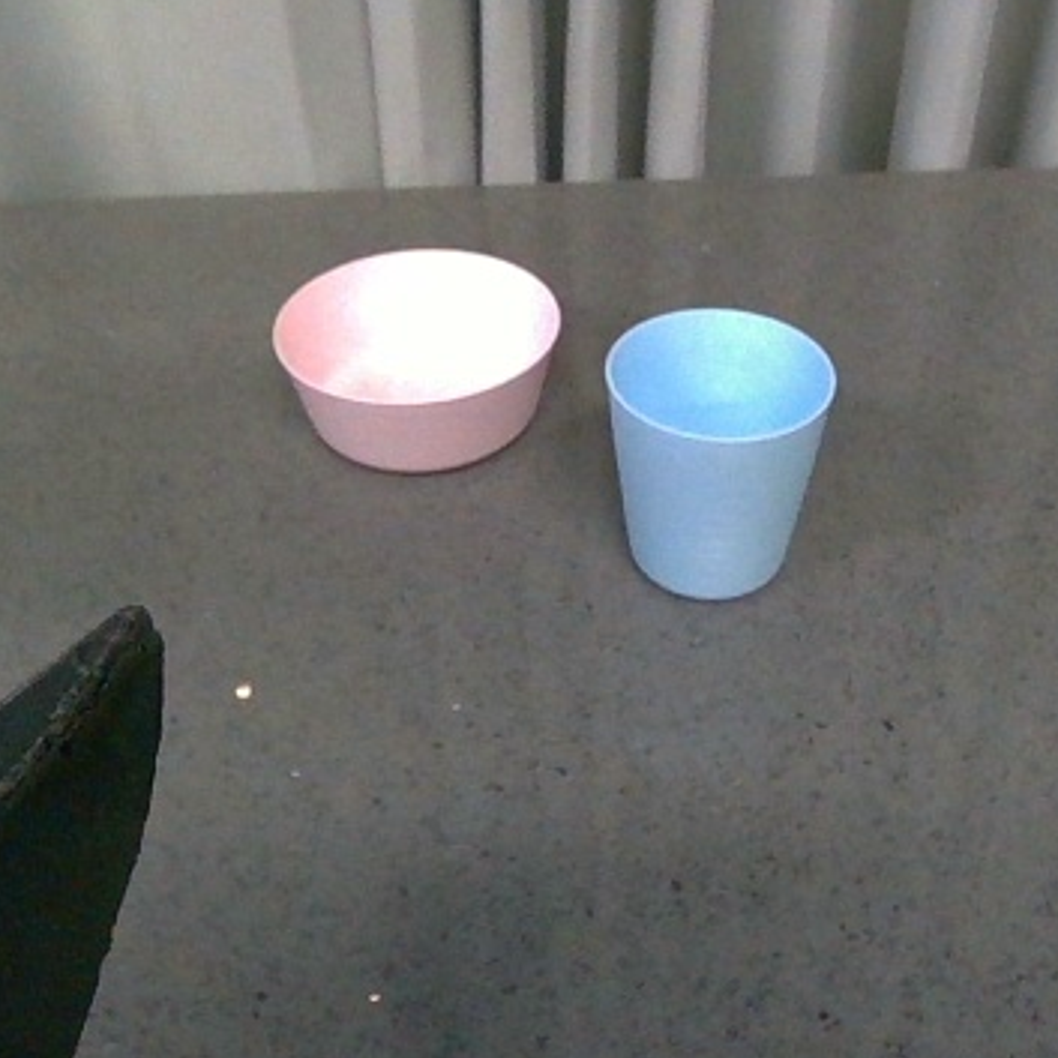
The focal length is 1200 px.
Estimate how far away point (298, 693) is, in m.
0.395
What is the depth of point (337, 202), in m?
0.714
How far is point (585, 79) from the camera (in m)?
0.693
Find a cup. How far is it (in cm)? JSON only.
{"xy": [720, 391], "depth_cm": 44.7}
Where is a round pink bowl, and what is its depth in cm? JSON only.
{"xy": [415, 352], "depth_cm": 56.1}
